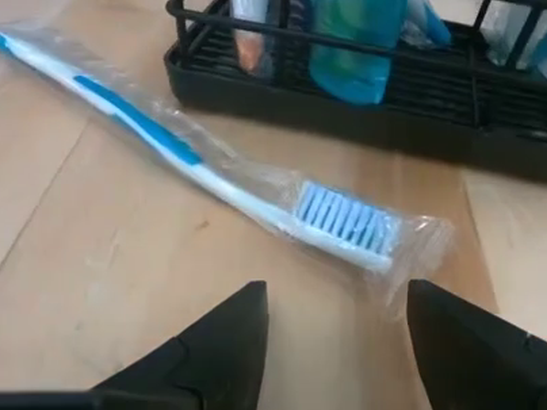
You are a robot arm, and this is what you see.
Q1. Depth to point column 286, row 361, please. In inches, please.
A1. 4.1in from the camera.

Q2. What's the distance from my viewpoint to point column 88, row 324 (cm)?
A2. I'd say 10.8cm.

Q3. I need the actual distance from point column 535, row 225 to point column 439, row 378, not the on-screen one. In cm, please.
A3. Estimated: 7.7cm.

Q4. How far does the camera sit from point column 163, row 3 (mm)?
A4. I'd say 229mm.

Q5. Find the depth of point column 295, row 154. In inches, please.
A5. Somewhere near 6.1in.

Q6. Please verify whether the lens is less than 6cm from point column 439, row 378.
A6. No.

